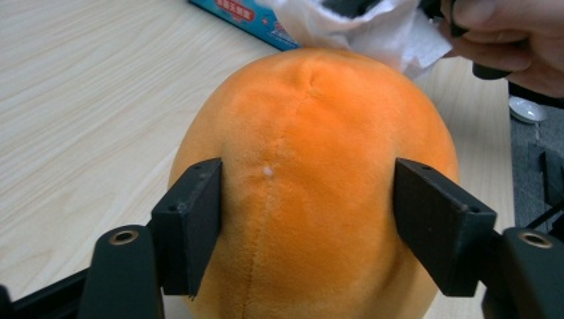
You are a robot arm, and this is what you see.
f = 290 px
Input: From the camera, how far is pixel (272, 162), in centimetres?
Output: 8.5
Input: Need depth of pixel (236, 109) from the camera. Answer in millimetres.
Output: 97
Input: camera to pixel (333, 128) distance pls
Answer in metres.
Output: 0.090
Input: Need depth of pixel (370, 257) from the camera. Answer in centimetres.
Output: 8.4
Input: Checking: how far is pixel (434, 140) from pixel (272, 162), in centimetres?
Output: 6.2
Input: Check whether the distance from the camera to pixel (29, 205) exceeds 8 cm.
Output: yes
